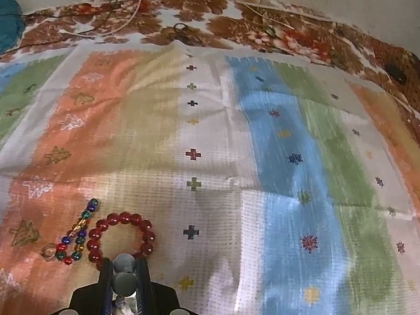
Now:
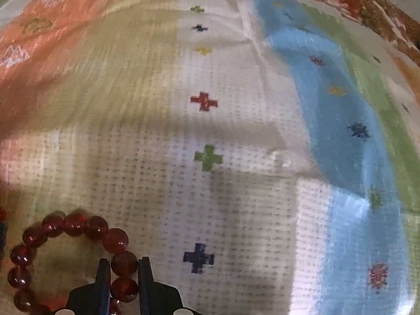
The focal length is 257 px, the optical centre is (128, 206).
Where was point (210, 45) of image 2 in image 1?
[197, 117]
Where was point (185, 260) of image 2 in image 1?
[184, 233]
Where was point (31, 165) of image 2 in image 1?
[100, 191]
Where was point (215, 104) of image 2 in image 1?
[199, 155]
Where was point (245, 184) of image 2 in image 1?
[213, 195]
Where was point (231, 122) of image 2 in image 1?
[207, 164]
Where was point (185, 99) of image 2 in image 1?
[182, 153]
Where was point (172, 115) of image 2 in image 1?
[175, 163]
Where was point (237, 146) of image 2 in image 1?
[208, 177]
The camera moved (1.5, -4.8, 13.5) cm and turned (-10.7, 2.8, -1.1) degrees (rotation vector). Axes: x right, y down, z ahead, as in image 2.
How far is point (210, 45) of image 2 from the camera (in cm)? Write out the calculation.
Same point in image 1: (197, 117)
Lens distortion: too large to triangulate
Estimated depth ~ 19.1 cm
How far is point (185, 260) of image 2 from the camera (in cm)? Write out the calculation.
Same point in image 1: (184, 233)
Lens distortion: small
Corrected for the turn = (184, 233) rotated by (10.7, -2.8, 1.1) degrees = (171, 186)
Parallax in y = 186 - 260 = -74 px
Pixels from centre = 186 - 206 = -20 px
Depth = (focal length * move down - pixels from centre * move ahead) / parallax = (257 * (-4.8) - (-20) * 13.5) / (-74) = (-1233.6 - (-270)) / (-74) = -963.6 / (-74) = 13.0 cm
